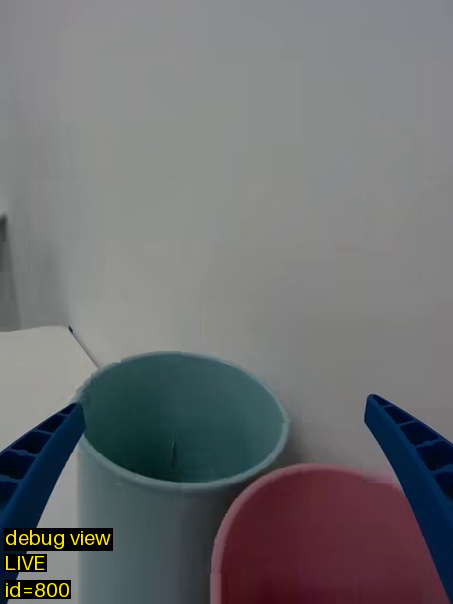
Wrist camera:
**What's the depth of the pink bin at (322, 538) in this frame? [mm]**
~255 mm

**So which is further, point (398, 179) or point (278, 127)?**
point (278, 127)

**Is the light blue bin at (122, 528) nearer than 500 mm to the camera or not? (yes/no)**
yes

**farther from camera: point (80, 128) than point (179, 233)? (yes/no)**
yes

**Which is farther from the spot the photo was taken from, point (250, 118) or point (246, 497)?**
point (250, 118)

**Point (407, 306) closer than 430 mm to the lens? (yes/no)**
yes

